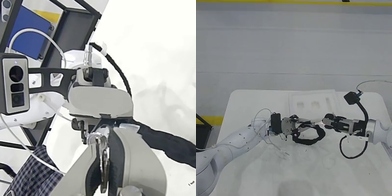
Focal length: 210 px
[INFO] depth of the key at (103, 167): 0.114 metres.
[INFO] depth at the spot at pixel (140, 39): 0.546 metres.
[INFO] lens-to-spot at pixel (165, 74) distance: 0.459 metres.
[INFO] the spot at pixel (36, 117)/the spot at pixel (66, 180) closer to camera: The spot at pixel (66, 180).
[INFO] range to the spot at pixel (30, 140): 1.240 metres.
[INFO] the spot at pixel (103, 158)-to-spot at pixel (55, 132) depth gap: 0.587 metres.
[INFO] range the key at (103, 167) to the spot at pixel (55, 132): 0.612 metres.
